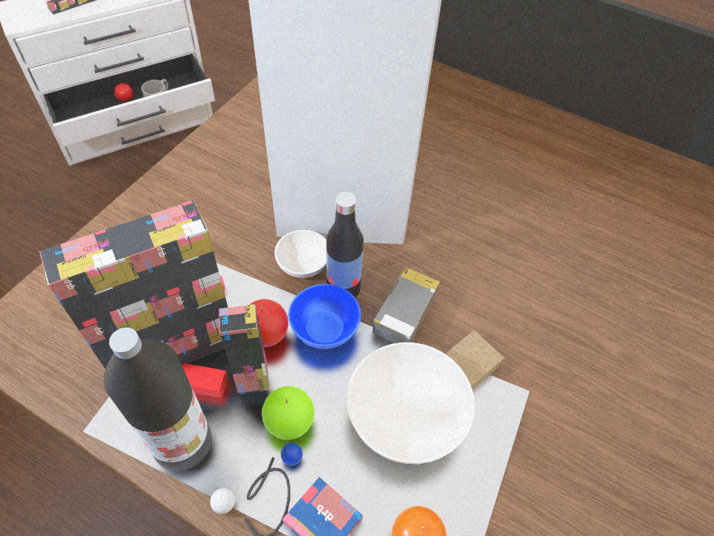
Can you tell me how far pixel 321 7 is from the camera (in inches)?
29.86

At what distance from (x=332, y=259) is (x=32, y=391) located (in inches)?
20.09

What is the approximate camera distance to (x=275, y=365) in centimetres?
98.5

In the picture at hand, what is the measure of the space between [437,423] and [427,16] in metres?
0.579

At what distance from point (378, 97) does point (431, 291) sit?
0.339 m

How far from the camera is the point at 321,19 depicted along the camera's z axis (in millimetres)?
772

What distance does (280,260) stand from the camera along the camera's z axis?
1088 millimetres

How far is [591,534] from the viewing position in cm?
85.0

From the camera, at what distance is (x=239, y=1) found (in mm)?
3003

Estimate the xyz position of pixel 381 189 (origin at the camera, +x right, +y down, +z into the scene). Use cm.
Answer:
(4.2, -13.2, 102.2)

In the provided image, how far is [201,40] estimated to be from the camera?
2.808 metres

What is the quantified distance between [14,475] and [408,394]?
4.166 feet

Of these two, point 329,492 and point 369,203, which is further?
point 369,203

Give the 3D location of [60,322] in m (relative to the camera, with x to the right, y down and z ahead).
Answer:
(-0.497, 0.092, 1.020)

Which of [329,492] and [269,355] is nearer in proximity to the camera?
[329,492]

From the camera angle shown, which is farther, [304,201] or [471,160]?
[471,160]

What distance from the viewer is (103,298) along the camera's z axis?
0.771 metres
